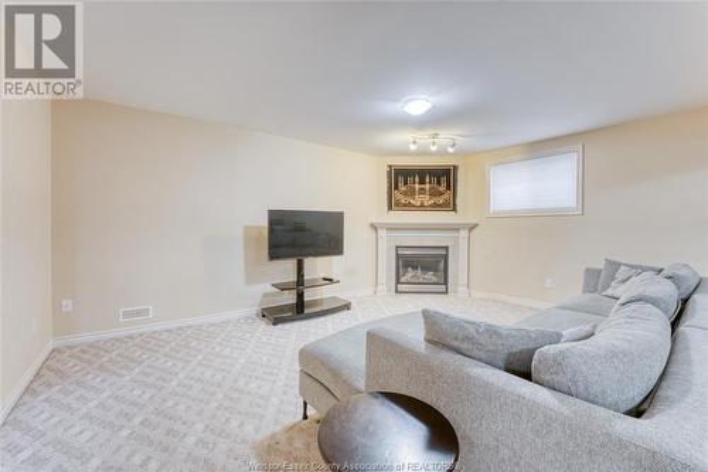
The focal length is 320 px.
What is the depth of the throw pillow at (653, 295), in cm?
176.4
